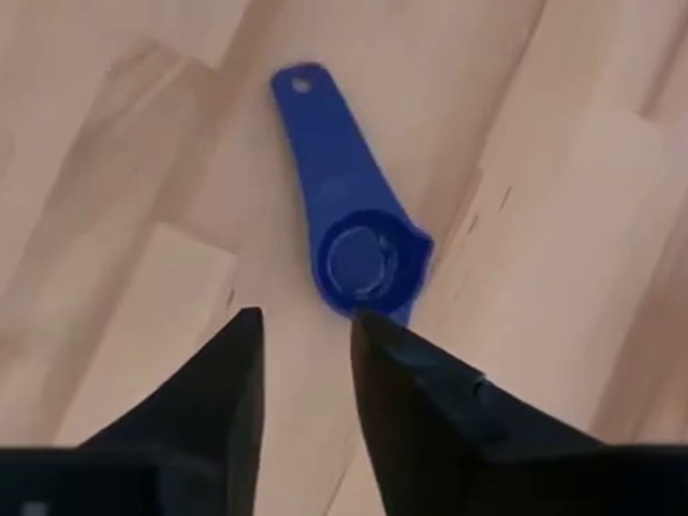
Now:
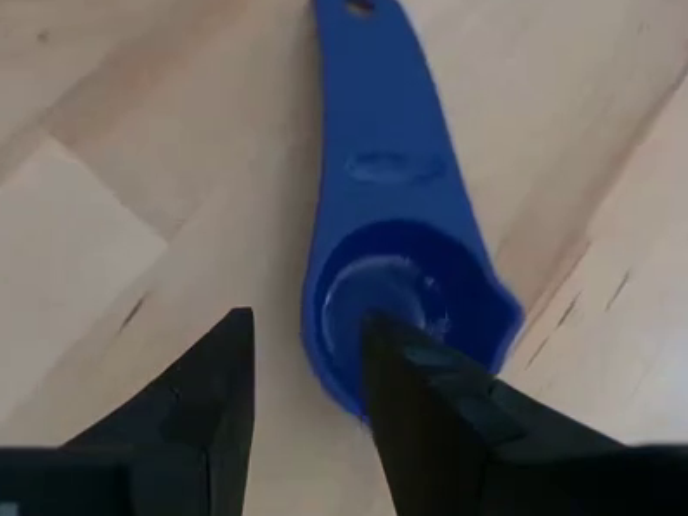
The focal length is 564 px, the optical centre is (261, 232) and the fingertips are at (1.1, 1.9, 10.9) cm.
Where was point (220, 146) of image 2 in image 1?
[246, 195]
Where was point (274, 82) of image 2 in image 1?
[264, 149]
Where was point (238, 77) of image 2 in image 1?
[243, 153]
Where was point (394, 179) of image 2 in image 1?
[344, 191]
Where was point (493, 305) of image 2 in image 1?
[417, 242]
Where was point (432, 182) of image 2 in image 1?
[367, 186]
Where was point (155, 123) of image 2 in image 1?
[208, 195]
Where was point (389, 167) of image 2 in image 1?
[340, 185]
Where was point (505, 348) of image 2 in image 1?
[426, 267]
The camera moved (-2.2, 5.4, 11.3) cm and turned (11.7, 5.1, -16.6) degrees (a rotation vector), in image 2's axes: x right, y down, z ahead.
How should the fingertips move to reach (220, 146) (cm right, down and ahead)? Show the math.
Match in image 1: (246, 195)
Lens distortion: small
Corrected for the turn = (246, 195) rotated by (-11.7, -5.1, 16.6) degrees = (190, 299)
Disparity in y = 299 − 146 = 153 px
Pixels from centre = 299 − 232 = 67 px
Depth = (focal length × move down − pixels from centre × move ahead) ÷ disparity = (564 × 5.4 − 67 × 11.3) ÷ 153 = (3045.6 − 757.1) ÷ 153 = 2288.5 ÷ 153 = 15.0 cm
Right of the camera = (x − centre x) × depth ÷ focal length = (220 − 261) × 15.0 ÷ 564 = -1.1 cm
Down from the camera = (y − centre y) × depth ÷ focal length = (146 − 232) × 15.0 ÷ 564 = -2.3 cm
Offset = (right, down, depth) − fingertips = (-1.1, -2.3, 15.0) − (1.1, 1.9, 10.9) = (-2.2, -4.2, 4.1) cm
Between the fingers? no
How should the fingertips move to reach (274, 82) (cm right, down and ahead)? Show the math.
Match in image 1: (264, 149)
Lens distortion: small
Corrected for the turn = (264, 149) rotated by (-11.7, -5.1, 16.6) degrees = (221, 260)
Disparity in y = 260 − 82 = 178 px
Pixels from centre = 260 − 232 = 28 px
Depth = (focal length × move down − pixels from centre × move ahead) ÷ disparity = (564 × 5.4 − 28 × 11.3) ÷ 178 = (3045.6 − 316.4) ÷ 178 = 2729.2 ÷ 178 = 15.3 cm
Right of the camera = (x − centre x) × depth ÷ focal length = (274 − 261) × 15.3 ÷ 564 = 0.4 cm
Down from the camera = (y − centre y) × depth ÷ focal length = (82 − 232) × 15.3 ÷ 564 = -4.1 cm
Offset = (right, down, depth) − fingertips = (0.4, -4.1, 15.3) − (1.1, 1.9, 10.9) = (-0.7, -6.0, 4.4) cm
Between the fingers? no
